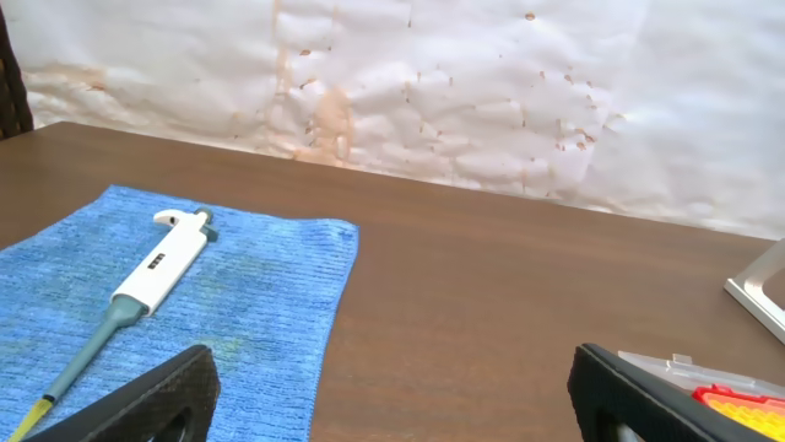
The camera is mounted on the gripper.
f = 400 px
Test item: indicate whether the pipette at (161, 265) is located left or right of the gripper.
Left for the pipette at (161, 265).
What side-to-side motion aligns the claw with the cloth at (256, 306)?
Close to 121 millimetres left.
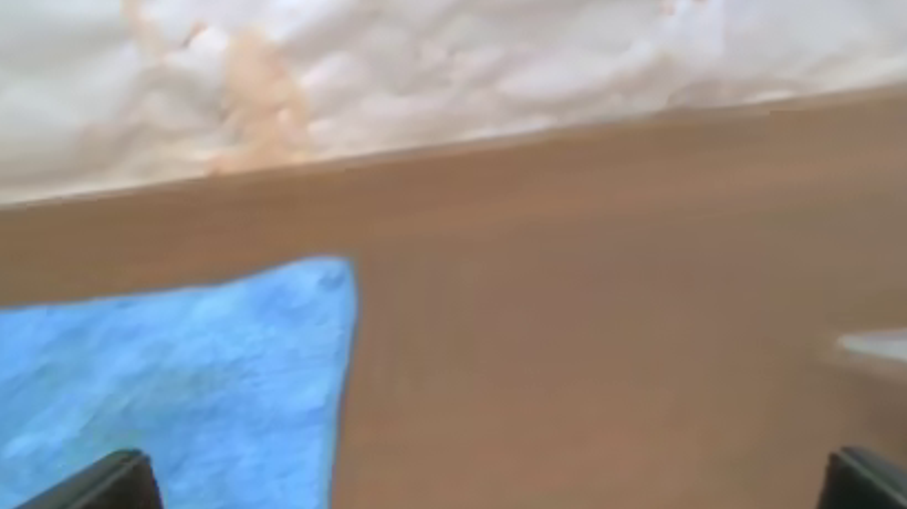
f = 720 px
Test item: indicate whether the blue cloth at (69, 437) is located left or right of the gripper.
Left for the blue cloth at (69, 437).
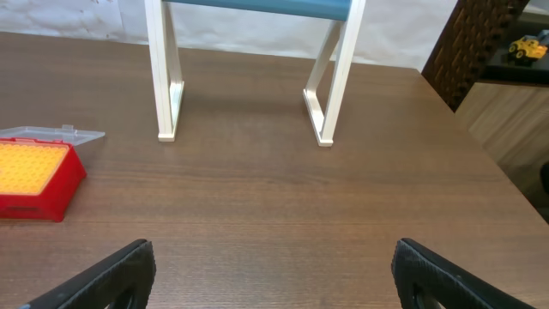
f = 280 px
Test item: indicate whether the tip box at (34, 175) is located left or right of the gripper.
Left for the tip box at (34, 175).
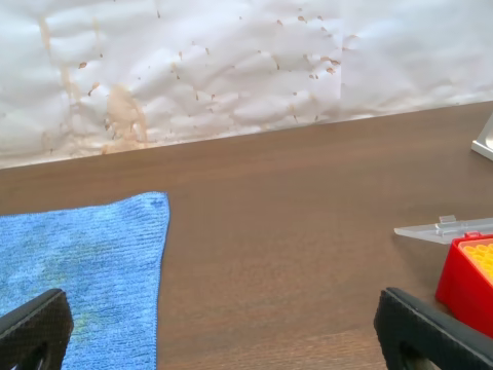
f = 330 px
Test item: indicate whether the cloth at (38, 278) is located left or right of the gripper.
Left for the cloth at (38, 278).
